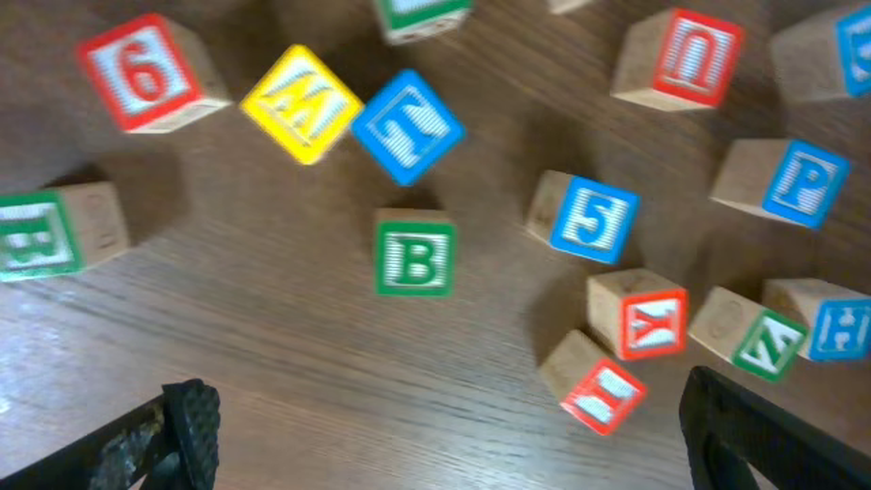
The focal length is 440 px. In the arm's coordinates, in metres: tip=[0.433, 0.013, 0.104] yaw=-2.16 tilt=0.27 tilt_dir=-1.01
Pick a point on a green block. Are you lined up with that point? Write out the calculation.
Green block: at (41, 253)
Spot straight below the gripper: (410, 287)
Error right in the image ≈ -0.132 m
Error up in the image ≈ 0.016 m
Image right, in the arm's axes = (cos(yaw), sin(yaw)) = (cos(-2.16), sin(-2.16)) = (-0.556, -0.831)
Image up, in the arm's axes = (-sin(yaw), cos(yaw)) = (0.831, -0.556)
Move = error right · image right + error up · image up = -0.132 · (-0.556, -0.831) + 0.016 · (0.831, -0.556) = (0.087, 0.101) m
Goal = tip + move = (0.433, 0.013) + (0.087, 0.101) = (0.520, 0.114) m
Length of the move = √(0.087² + 0.101²) = 0.133 m
Lined up (within 0.02 m)? 0.133 ≥ 0.02, so no
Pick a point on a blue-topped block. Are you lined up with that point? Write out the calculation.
Blue-topped block: at (410, 129)
Spot straight below the gripper: (410, 287)
Error right in the image ≈ -0.001 m
Error up in the image ≈ 0.061 m
Image right, in the arm's axes = (cos(yaw), sin(yaw)) = (cos(-2.16), sin(-2.16)) = (-0.556, -0.831)
Image up, in the arm's axes = (-sin(yaw), cos(yaw)) = (0.831, -0.556)
Move = error right · image right + error up · image up = -0.001 · (-0.556, -0.831) + 0.061 · (0.831, -0.556) = (0.051, -0.033) m
Goal = tip + move = (0.433, 0.013) + (0.051, -0.033) = (0.484, -0.020) m
Length of the move = √(0.051² + (-0.033)²) = 0.061 m
Lined up (within 0.02 m)? 0.061 ≥ 0.02, so no
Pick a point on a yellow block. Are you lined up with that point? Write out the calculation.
Yellow block: at (301, 102)
Spot straight below the gripper: (410, 287)
Error right in the image ≈ -0.038 m
Error up in the image ≈ 0.070 m
Image right, in the arm's axes = (cos(yaw), sin(yaw)) = (cos(-2.16), sin(-2.16)) = (-0.556, -0.831)
Image up, in the arm's axes = (-sin(yaw), cos(yaw)) = (0.831, -0.556)
Move = error right · image right + error up · image up = -0.038 · (-0.556, -0.831) + 0.070 · (0.831, -0.556) = (0.079, -0.007) m
Goal = tip + move = (0.433, 0.013) + (0.079, -0.007) = (0.512, 0.006) m
Length of the move = √(0.079² + (-0.007)²) = 0.079 m
Lined up (within 0.02 m)? 0.079 ≥ 0.02, so no
